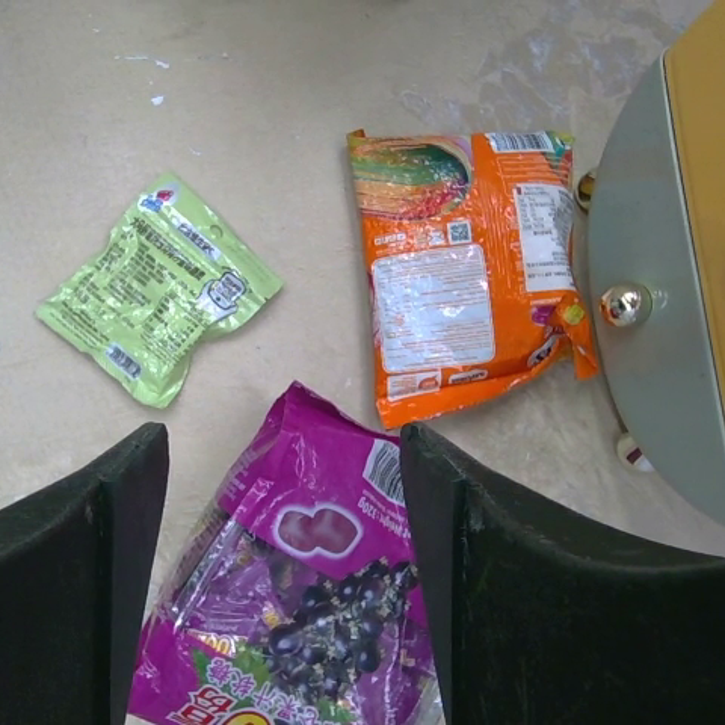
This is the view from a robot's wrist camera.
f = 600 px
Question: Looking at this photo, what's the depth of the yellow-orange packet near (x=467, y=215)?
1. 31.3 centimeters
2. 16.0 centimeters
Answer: 1

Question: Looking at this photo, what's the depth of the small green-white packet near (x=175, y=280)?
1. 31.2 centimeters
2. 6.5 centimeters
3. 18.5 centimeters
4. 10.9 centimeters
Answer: 1

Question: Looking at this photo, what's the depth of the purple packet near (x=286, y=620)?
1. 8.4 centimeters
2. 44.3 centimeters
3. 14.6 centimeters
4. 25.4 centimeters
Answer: 4

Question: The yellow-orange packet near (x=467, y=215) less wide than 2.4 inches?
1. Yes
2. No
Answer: 2

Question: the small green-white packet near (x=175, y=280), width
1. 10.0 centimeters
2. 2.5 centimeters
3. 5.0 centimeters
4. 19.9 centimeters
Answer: 1

